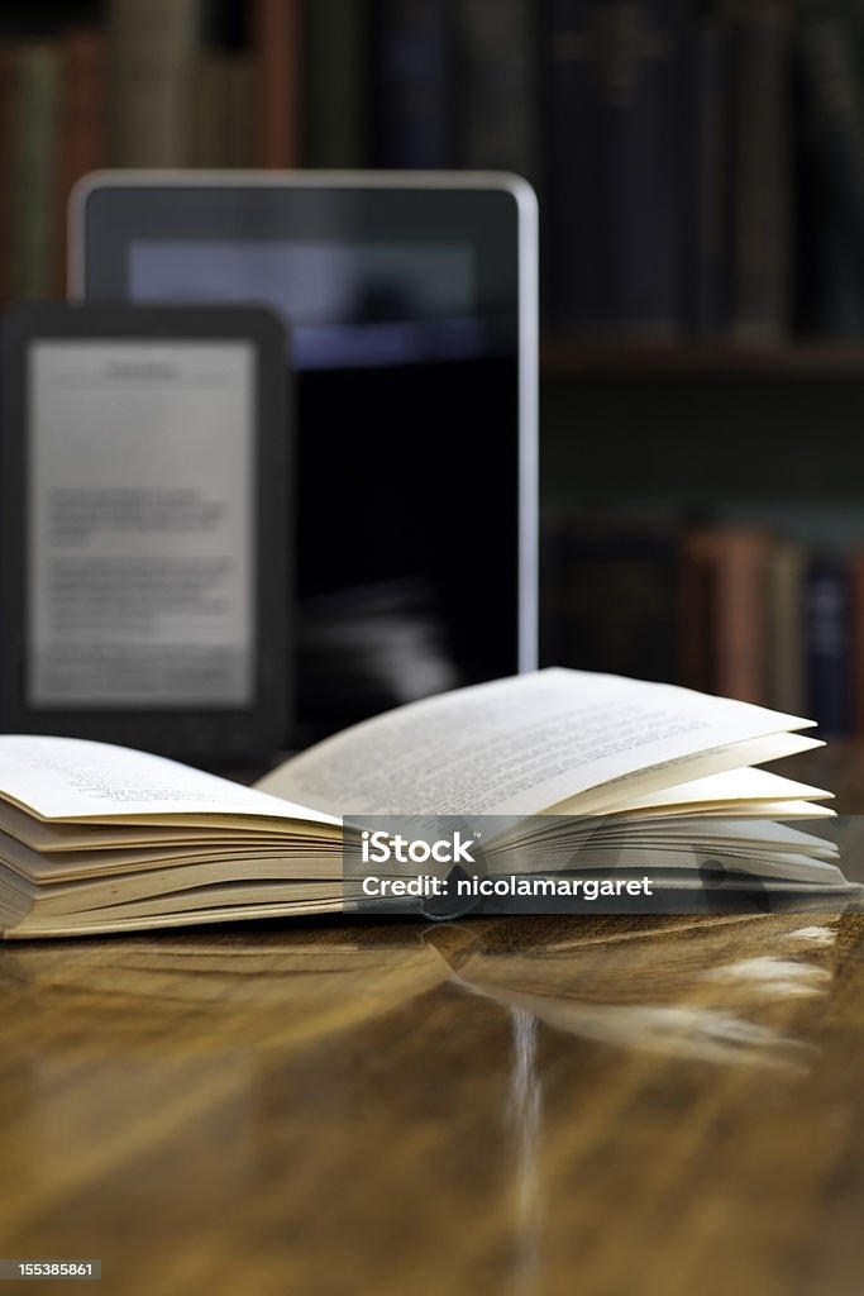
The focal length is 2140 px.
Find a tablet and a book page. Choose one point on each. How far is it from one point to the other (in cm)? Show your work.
Tablet: pixel (370, 398), depth ≈ 86.4 cm
Book page: pixel (519, 746), depth ≈ 57.9 cm
Offset in the image plane ≈ 13.6 cm
Depth offset = 86.4 − 57.9 = 28.5 cm
Distance = √(offset in the image plane² + depth offset²) = √(13.6² + 28.5²) = 31.6 cm
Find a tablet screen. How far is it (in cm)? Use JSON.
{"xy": [141, 523], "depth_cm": 78.7}
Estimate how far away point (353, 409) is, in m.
0.86
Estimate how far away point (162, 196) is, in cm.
89.9
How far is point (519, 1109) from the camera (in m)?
0.46
